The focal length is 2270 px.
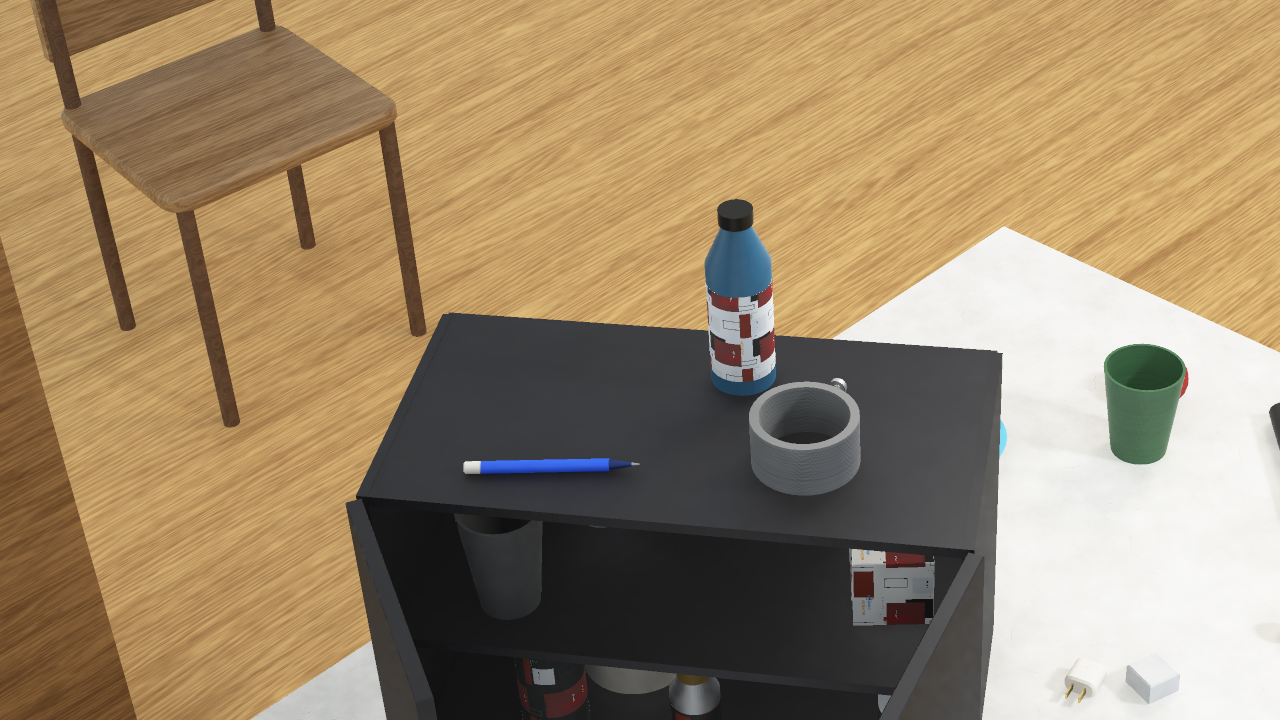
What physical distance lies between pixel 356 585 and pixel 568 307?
0.775 metres

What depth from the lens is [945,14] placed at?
15.829ft

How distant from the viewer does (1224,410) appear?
7.997ft

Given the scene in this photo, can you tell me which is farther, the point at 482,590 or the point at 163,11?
the point at 163,11

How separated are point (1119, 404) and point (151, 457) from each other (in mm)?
1958

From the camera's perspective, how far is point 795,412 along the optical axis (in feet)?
6.280

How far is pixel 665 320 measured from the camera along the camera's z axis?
3.999 metres

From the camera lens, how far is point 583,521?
6.113ft

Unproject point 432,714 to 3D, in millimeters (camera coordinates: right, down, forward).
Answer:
(-157, 268, 1713)

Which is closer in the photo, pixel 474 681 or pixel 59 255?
pixel 474 681

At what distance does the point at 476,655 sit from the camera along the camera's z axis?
2199 mm

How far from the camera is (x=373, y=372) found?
12.908ft

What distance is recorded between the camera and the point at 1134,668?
2.105 meters

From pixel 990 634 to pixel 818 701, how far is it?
6.94 inches

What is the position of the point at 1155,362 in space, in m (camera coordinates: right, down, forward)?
(0.538, 0.003, 2.370)

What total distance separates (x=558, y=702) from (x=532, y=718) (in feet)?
0.120

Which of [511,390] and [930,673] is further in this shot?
[511,390]
